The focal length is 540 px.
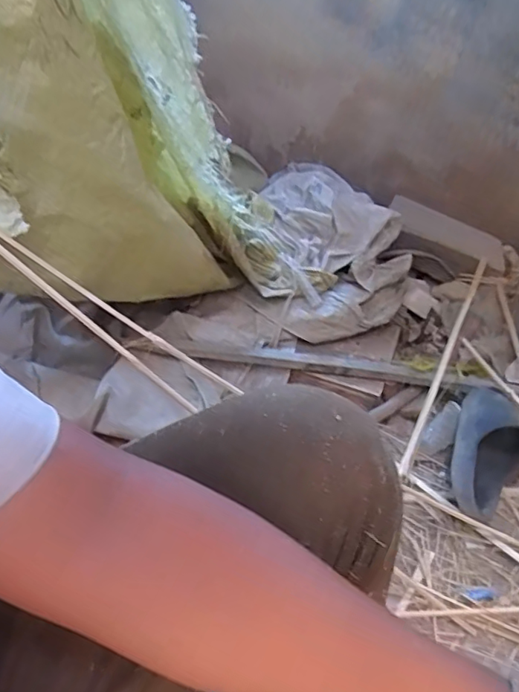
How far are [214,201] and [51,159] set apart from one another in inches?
9.75

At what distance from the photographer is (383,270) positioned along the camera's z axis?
1.095 meters

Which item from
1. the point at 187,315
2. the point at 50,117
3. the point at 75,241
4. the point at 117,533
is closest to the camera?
the point at 117,533

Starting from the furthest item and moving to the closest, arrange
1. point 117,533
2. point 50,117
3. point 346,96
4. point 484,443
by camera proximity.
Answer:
point 346,96
point 484,443
point 50,117
point 117,533

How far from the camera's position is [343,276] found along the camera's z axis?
105.9 cm

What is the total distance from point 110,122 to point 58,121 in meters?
0.054

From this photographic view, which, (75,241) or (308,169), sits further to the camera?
(308,169)

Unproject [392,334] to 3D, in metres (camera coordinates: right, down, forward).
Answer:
(0.258, -0.019, 1.041)

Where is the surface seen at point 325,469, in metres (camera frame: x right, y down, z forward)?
(0.036, 0.068, 0.287)

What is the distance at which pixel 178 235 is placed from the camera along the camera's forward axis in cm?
75.7

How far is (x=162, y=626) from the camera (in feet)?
0.715

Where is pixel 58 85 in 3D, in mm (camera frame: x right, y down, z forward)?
(-201, -259, 578)

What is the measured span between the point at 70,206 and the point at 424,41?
0.770 m

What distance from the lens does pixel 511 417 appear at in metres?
0.812

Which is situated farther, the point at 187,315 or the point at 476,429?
the point at 187,315

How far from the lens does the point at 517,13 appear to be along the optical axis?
0.991 metres

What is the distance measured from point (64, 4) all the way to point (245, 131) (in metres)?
0.793

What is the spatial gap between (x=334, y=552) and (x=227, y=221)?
64.9cm

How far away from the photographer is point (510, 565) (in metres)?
0.728

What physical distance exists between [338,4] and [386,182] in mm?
347

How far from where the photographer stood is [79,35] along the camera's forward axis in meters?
0.562

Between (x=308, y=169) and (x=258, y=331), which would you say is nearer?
(x=258, y=331)

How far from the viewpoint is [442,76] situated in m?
1.069
